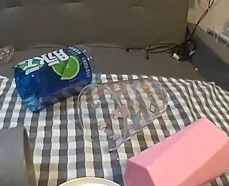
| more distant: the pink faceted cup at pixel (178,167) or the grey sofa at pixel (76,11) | the grey sofa |
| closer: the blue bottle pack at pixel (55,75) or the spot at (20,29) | the blue bottle pack at pixel (55,75) |
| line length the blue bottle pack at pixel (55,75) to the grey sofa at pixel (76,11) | 32.1 inches |
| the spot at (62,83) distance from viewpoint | 10.6 inches |
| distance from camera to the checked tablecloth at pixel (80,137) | 9.6 inches |
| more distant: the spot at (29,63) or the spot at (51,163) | the spot at (29,63) |
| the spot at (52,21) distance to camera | 38.5 inches |
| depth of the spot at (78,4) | 38.2 inches |
